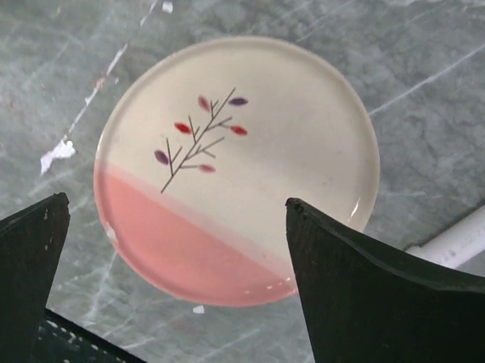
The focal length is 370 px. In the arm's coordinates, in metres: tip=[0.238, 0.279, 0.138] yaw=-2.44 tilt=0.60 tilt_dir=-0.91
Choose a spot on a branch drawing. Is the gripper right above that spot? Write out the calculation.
Branch drawing: at (198, 131)
Going straight down, the gripper lands at: (177, 139)
Offset right in the picture ≈ 0.015 m
Offset up in the picture ≈ 0.006 m
Picture right, in the arm's axes = (cos(yaw), sin(yaw)) = (cos(-2.44), sin(-2.44)) = (-0.764, -0.645)
Picture up, in the arm's axes = (-sin(yaw), cos(yaw)) = (0.645, -0.764)
Move = offset right × picture right + offset up × picture up = 0.015 × (-0.764, -0.645) + 0.006 × (0.645, -0.764) = (-0.008, -0.014) m
Goal = tip + move = (0.238, 0.279) + (-0.008, -0.014) = (0.230, 0.265) m
Length of the move = √((-0.008)² + (-0.014)²) = 0.016 m
Lined up (within 0.02 m)? 0.016 < 0.02, so yes
